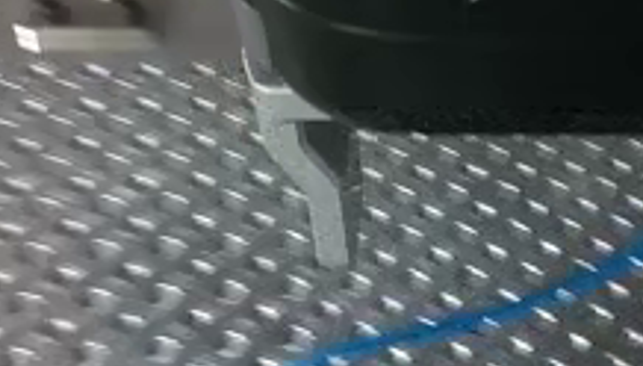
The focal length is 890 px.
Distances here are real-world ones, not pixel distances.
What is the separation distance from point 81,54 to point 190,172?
78 mm

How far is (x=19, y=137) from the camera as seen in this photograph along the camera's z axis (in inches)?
13.34

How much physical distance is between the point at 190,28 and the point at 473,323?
0.591 ft

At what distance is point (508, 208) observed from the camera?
0.32 metres

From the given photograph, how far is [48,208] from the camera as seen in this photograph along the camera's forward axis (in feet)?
1.04

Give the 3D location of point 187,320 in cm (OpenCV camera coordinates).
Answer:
(-4.1, 4.3, 28.8)

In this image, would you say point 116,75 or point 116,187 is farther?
point 116,75

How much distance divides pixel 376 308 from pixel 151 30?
161mm

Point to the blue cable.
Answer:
(476,314)

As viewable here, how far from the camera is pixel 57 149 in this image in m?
0.34

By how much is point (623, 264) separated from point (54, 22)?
241 millimetres

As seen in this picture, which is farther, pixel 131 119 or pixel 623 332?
pixel 131 119

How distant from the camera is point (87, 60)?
1.213 feet

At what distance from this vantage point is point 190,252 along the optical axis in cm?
30.6

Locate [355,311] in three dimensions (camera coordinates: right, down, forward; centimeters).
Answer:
(1.1, 4.2, 29.1)

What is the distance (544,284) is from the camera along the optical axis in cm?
30.0

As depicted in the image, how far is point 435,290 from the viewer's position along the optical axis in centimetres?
29.7
